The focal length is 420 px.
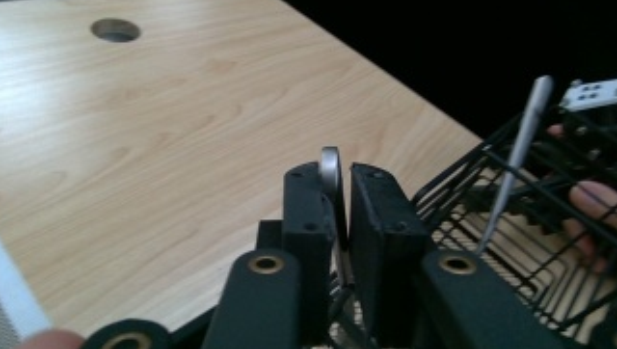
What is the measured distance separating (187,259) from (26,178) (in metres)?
0.127

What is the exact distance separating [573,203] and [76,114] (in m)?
0.401

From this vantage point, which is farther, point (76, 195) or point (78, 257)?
point (76, 195)

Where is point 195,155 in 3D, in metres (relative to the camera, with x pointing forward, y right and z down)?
(0.340, -0.092, -0.016)

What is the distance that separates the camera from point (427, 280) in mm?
70

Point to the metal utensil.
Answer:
[332,176]

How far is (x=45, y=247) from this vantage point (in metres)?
0.252

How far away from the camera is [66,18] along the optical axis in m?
0.428

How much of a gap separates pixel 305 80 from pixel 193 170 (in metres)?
0.191

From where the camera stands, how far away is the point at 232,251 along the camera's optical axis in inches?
11.26

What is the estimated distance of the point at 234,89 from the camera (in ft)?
1.366

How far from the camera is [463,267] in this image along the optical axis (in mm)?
73

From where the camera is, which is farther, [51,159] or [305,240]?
[51,159]

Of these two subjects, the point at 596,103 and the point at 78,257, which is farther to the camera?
the point at 596,103

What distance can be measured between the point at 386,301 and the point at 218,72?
0.390 m

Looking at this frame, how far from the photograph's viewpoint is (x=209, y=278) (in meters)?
0.267

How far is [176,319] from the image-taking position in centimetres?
24.4

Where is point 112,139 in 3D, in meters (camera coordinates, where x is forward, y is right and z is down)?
(0.328, -0.155, -0.027)
